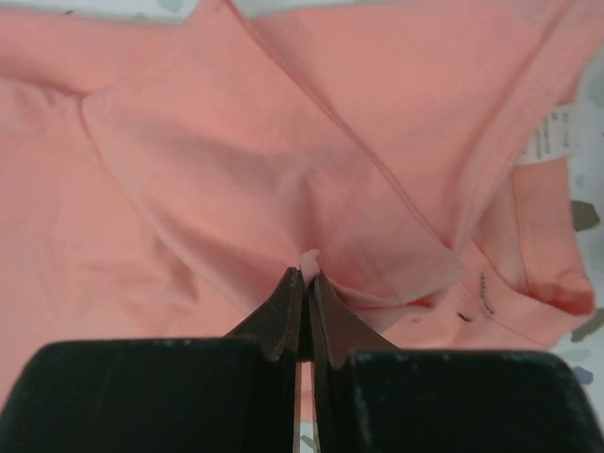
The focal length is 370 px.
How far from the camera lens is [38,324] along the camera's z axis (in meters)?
0.28

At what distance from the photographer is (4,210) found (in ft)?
0.82

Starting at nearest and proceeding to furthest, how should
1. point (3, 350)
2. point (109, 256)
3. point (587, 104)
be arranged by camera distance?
1. point (587, 104)
2. point (109, 256)
3. point (3, 350)

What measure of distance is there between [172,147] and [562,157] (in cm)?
20.0

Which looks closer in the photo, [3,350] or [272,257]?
[272,257]

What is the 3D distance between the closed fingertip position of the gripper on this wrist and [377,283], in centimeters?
5.3

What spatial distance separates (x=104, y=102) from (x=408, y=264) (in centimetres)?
18.3

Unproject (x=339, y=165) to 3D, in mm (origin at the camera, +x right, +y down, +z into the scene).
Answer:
(15, -35, 194)

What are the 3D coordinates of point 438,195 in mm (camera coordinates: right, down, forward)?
(68, -19, 195)

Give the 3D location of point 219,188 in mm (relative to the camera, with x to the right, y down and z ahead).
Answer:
(-47, -23, 192)

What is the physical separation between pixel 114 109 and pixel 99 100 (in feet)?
0.04

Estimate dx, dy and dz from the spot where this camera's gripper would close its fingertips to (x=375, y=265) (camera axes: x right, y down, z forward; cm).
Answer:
(3.5, -0.1, 4.2)

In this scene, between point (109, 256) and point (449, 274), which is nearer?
point (449, 274)

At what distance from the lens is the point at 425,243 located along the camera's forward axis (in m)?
0.19

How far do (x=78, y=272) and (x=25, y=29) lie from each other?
0.485 feet

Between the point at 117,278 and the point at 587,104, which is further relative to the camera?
the point at 117,278

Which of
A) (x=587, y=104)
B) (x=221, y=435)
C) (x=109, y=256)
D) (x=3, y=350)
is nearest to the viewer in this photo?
(x=221, y=435)

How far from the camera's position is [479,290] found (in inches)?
8.00

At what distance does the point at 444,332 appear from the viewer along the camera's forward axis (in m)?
0.22

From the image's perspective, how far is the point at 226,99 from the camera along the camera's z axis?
0.19m

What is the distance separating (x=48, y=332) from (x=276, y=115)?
9.50 inches

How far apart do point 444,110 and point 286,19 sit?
91 millimetres

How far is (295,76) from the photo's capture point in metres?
0.19

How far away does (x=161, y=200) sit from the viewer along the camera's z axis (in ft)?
0.65

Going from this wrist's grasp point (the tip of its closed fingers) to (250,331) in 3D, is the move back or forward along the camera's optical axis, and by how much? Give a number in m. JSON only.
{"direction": "back", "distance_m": 0.065}

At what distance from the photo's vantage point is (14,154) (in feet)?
0.78

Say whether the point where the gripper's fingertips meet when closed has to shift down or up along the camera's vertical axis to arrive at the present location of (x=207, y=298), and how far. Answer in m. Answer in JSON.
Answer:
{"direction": "down", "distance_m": 0.026}
